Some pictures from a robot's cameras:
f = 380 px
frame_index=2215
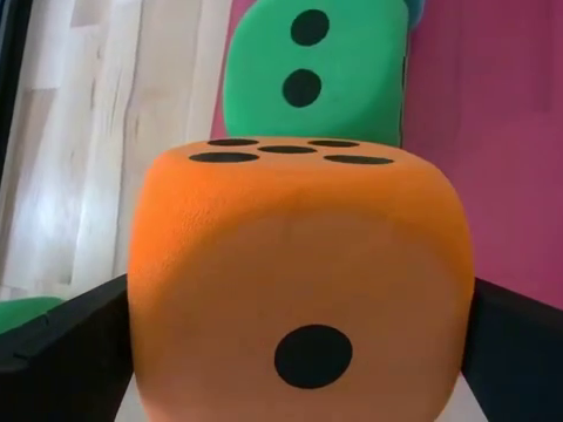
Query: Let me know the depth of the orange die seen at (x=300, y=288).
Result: Approx. 0.080 m.
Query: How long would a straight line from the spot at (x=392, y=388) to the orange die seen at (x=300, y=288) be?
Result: Approx. 0.034 m.
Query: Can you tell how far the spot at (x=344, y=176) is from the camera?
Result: Approx. 0.080 m.
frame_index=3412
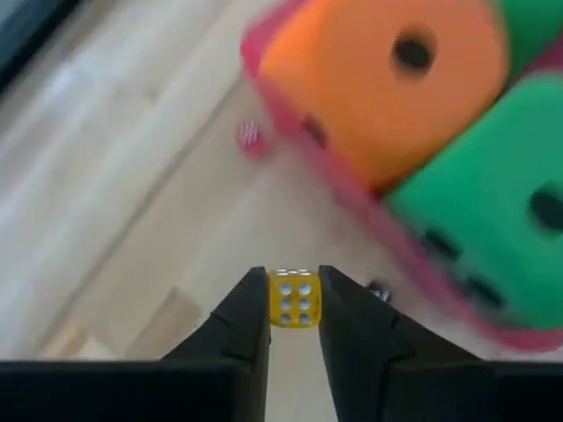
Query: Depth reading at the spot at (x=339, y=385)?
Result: Approx. 0.082 m.
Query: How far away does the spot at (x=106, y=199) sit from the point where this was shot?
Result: Approx. 0.235 m.
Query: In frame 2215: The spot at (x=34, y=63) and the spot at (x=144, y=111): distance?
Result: Approx. 0.137 m.
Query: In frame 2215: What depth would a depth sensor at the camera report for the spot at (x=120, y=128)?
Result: Approx. 0.287 m.
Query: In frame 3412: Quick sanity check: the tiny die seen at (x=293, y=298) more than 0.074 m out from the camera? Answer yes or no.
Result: Yes.
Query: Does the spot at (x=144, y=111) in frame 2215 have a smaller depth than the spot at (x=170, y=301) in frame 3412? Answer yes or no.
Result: No.
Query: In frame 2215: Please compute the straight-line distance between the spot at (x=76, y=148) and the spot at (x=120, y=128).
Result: Approx. 0.044 m.
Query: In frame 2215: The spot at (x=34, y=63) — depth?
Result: Approx. 0.326 m.
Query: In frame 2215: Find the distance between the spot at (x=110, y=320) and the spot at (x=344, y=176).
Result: Approx. 0.058 m.
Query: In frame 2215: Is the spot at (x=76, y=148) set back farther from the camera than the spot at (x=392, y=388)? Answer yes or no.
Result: Yes.
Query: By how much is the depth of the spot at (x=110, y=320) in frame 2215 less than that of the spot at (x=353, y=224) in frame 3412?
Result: 0.143 m.
